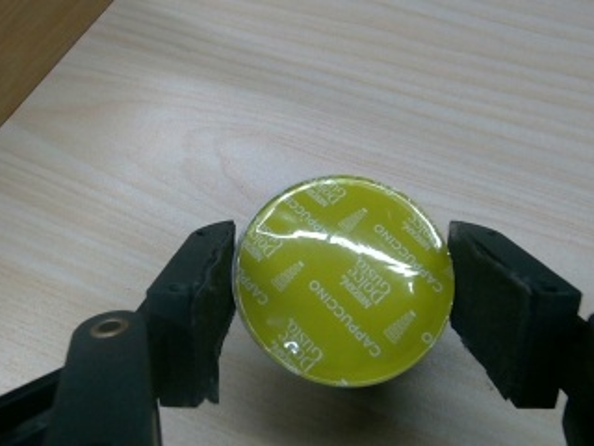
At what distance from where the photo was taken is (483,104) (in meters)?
0.161

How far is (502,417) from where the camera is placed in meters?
0.111

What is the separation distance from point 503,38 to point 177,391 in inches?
7.61

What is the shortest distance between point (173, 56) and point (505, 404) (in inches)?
7.10

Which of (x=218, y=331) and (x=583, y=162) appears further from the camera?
(x=583, y=162)

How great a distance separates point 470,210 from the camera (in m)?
0.140

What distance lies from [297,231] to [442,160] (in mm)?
88

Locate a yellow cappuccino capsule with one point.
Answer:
(342, 279)

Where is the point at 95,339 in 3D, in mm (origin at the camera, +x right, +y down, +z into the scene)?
(-30, 17, 60)

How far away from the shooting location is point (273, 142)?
0.156 metres

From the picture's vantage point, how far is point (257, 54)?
17.7cm

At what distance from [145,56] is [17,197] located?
79mm

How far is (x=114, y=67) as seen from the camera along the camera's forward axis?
6.91 inches

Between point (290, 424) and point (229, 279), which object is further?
point (290, 424)

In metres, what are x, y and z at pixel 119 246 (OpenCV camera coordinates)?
(-0.060, 0.008, 0.139)

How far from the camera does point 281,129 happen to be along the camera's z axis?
0.521 feet

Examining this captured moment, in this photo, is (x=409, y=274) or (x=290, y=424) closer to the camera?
(x=409, y=274)

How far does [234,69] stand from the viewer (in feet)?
0.569
